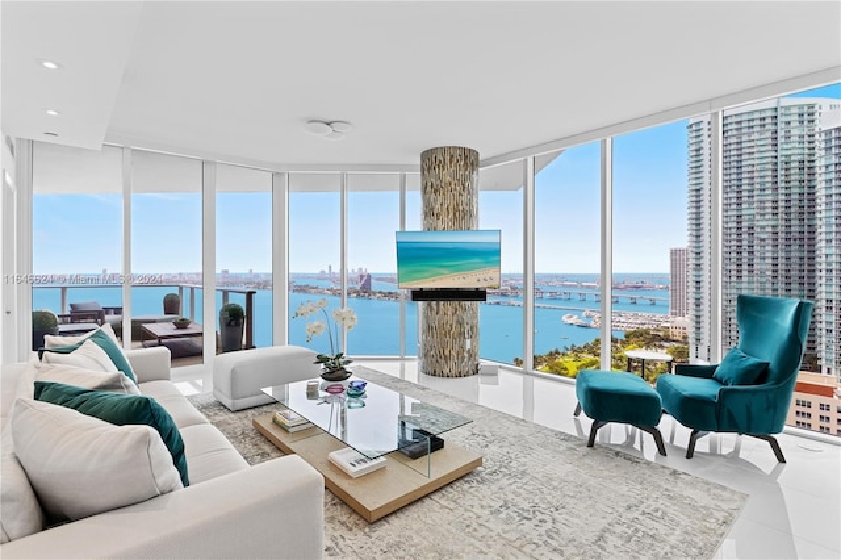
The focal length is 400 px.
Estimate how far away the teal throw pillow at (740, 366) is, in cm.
279.7
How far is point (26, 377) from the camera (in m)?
1.835
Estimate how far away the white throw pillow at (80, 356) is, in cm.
207.0
